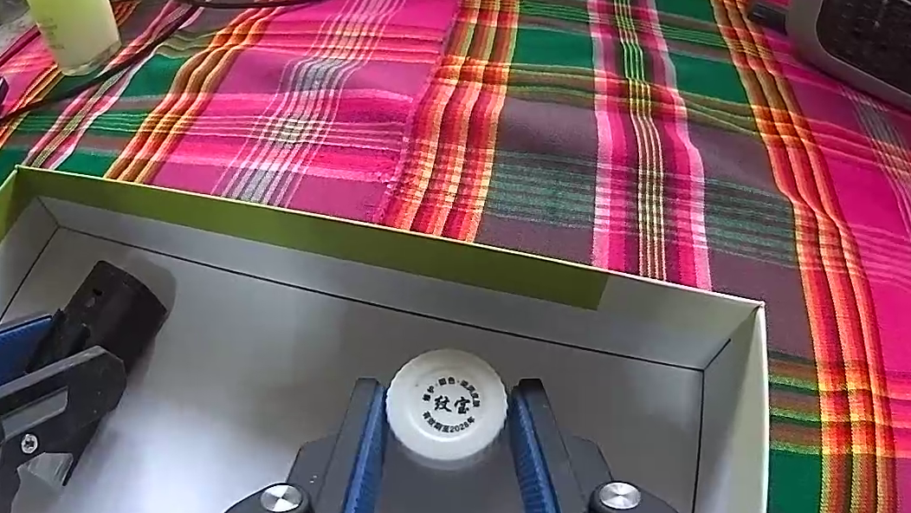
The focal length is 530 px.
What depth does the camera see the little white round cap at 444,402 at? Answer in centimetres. I'd say 11.4 centimetres.
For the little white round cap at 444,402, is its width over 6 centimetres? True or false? false
